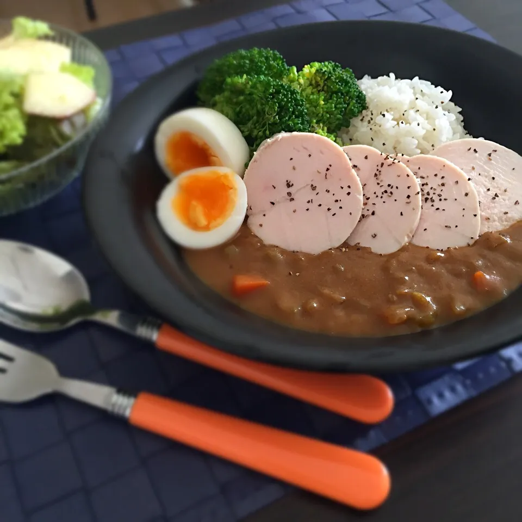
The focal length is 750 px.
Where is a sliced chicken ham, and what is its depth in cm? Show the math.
Pixel: (302, 193)
Edges: (272, 138), (331, 247)
Span in pixels = √((331 − 272)² + (247 − 138)²) = 124 px
True span ≈ 6.0 cm
Depth = focal length × true span / span in pixels = 750 × 6.0 / 124 = 36.3 cm
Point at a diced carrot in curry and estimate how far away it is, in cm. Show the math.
Pixel: (247, 284)
Edges: (232, 286), (268, 281)
Span in pixels = √((268 − 232)² + (286 − 281)²) = 36 px
True span ≈ 1.6 cm
Depth = focal length × true span / span in pixels = 750 × 1.6 / 36 = 33.3 cm
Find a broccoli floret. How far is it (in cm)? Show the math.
Pixel: (261, 107)
Edges: (216, 95), (308, 119)
Span in pixels = √((308 − 216)² + (119 − 95)²) = 95 px
True span ≈ 4.8 cm
Depth = focal length × true span / span in pixels = 750 × 4.8 / 95 = 37.9 cm
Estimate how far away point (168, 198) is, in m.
0.361
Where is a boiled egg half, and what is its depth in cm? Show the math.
Pixel: (200, 142)
Edges: (154, 140), (248, 146)
Span in pixels = √((248 − 154)² + (146 − 140)²) = 94 px
True span ≈ 4.7 cm
Depth = focal length × true span / span in pixels = 750 × 4.7 / 94 = 37.5 cm
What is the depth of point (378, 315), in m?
0.322
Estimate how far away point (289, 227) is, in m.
0.361
